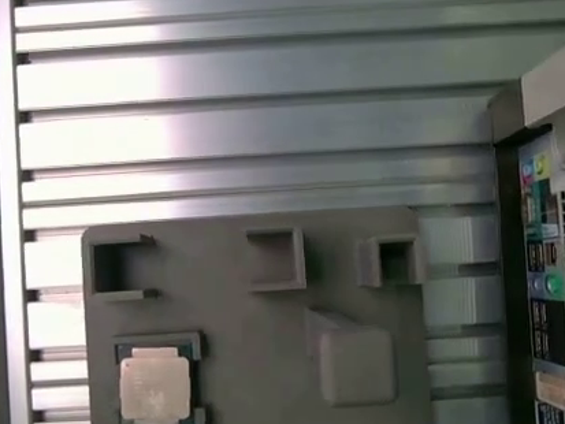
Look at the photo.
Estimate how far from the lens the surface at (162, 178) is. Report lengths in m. 0.358
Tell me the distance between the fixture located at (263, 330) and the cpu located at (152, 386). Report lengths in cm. 7.7
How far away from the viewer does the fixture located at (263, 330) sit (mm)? 344
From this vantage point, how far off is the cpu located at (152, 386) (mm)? 321
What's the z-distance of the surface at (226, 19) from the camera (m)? 0.370
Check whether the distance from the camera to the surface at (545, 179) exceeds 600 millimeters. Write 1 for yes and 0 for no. 0
